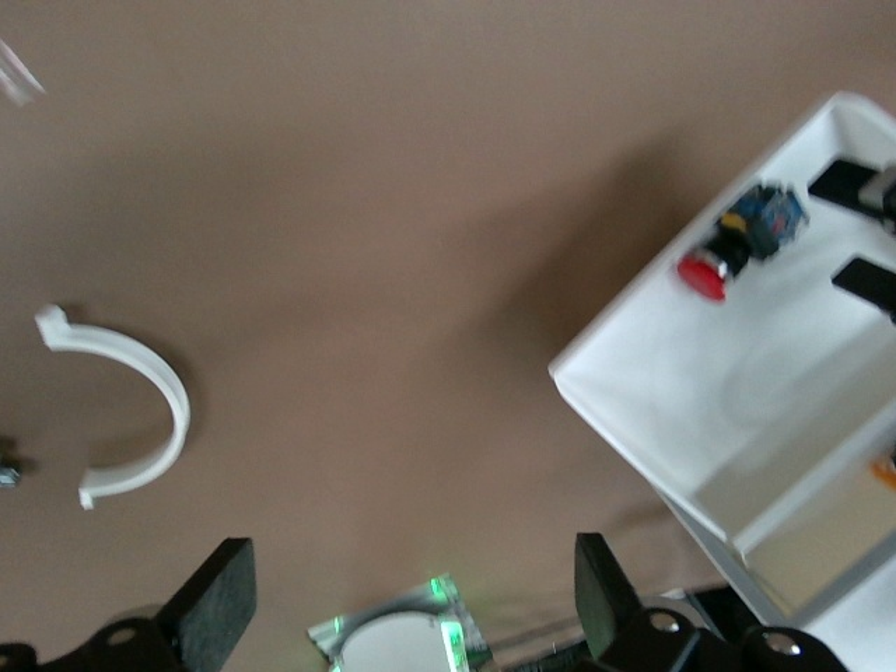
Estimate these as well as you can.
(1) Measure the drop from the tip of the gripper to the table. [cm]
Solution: Roughly 33.0 cm.
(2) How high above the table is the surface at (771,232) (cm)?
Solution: Roughly 15.5 cm.
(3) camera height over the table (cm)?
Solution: Roughly 44.3 cm.
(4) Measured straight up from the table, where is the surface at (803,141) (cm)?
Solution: Roughly 13.4 cm.
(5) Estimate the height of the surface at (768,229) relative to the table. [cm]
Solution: Roughly 15.5 cm.
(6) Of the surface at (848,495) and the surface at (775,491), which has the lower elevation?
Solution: The surface at (775,491).
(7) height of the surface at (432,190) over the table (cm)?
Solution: Roughly 0.0 cm.
